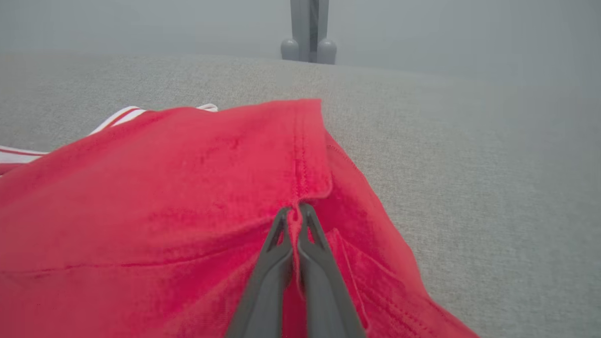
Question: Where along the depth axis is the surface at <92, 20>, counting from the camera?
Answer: Around 56.8 centimetres.

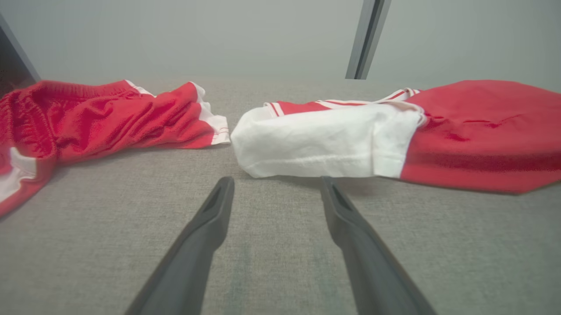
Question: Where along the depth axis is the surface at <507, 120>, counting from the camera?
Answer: Around 17.9 centimetres.

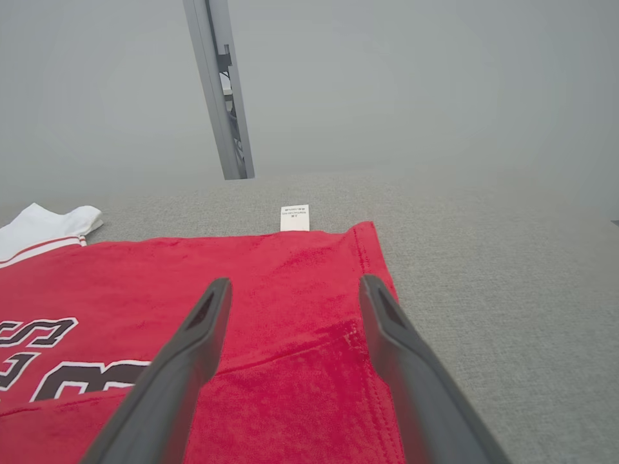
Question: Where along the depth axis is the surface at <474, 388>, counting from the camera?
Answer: Around 16.2 centimetres.

